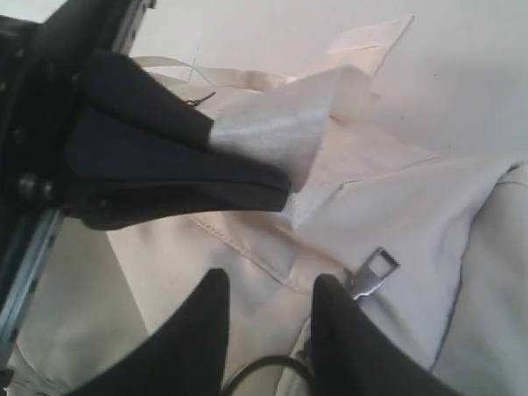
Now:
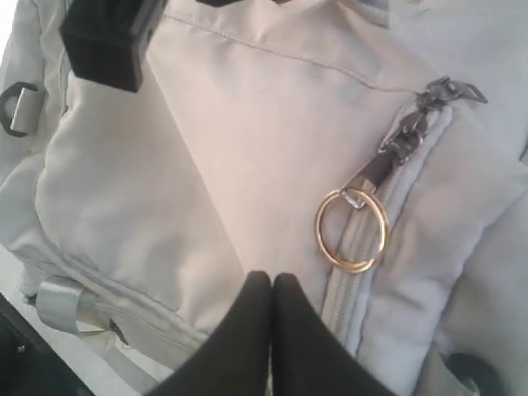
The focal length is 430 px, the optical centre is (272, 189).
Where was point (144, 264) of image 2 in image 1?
hidden
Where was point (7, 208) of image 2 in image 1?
out of view
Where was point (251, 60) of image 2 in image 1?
hidden
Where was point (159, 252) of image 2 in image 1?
hidden
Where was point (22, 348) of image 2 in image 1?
out of view
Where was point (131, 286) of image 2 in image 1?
out of view
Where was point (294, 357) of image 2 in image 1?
on the gripper
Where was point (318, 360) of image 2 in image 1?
on the gripper
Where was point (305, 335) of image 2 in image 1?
on the gripper
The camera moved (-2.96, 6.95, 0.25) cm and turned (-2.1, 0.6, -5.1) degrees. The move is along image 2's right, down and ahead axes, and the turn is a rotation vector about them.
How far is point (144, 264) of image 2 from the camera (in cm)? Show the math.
Same point in image 1: hidden, so can't triangulate
Depth ≈ 34.5 cm
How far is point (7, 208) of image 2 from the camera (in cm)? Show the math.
Same point in image 1: out of view, so can't triangulate
Depth ≈ 37.2 cm
